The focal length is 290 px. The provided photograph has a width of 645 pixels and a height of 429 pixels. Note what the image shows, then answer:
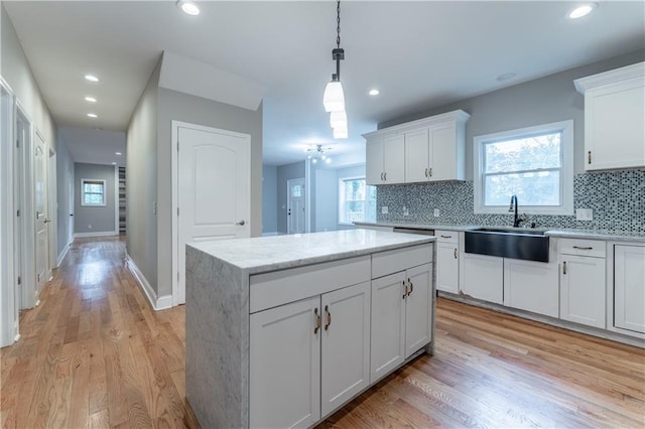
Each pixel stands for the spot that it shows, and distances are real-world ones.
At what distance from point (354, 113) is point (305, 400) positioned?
4.06 m

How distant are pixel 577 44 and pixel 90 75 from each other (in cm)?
509

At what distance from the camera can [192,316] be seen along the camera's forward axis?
5.24 feet

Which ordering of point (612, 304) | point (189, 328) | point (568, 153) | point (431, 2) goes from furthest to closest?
point (568, 153)
point (612, 304)
point (431, 2)
point (189, 328)

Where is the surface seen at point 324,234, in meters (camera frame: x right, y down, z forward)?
(0.01, 0.16, 2.37)

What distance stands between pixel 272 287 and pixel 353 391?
860 millimetres

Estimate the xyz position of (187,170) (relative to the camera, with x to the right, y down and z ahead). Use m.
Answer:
(-1.53, -0.50, 3.33)

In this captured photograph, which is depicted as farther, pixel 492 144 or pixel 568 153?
pixel 492 144

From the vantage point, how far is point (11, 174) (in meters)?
2.34

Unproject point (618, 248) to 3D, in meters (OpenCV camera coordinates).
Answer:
(2.49, 0.28, 2.46)

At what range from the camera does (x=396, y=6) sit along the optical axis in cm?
214

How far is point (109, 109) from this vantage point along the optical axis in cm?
463

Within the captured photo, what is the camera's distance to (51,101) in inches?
169

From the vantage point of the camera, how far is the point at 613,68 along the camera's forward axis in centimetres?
284

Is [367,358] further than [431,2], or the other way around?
[431,2]

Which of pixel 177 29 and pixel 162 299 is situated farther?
pixel 162 299

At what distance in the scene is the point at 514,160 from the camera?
357 centimetres

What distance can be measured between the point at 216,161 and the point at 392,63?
227cm

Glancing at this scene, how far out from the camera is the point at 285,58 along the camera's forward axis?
2900 millimetres

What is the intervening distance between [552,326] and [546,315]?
105mm

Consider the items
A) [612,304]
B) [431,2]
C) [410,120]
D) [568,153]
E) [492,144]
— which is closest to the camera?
[431,2]

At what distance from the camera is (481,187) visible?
12.5 ft

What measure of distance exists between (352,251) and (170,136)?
8.71 feet
